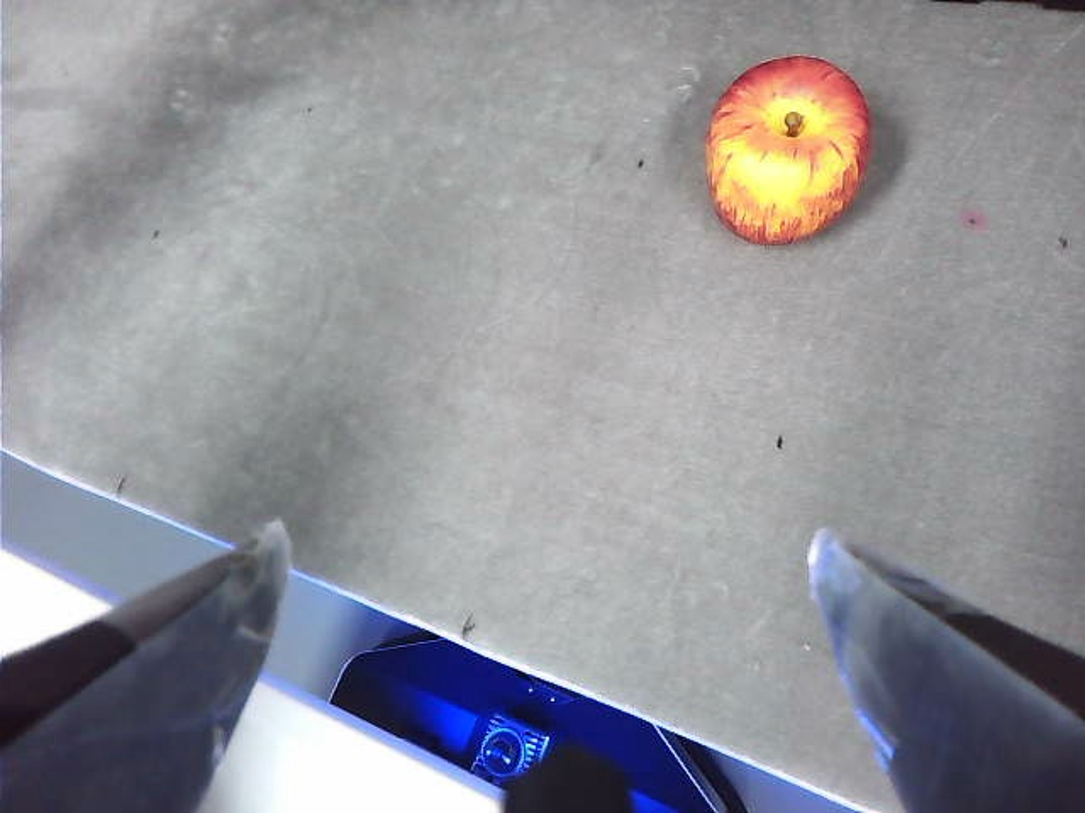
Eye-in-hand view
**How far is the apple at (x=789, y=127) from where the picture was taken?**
It's roughly 31.5 cm from the lens.

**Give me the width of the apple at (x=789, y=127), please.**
About 6.5 cm.

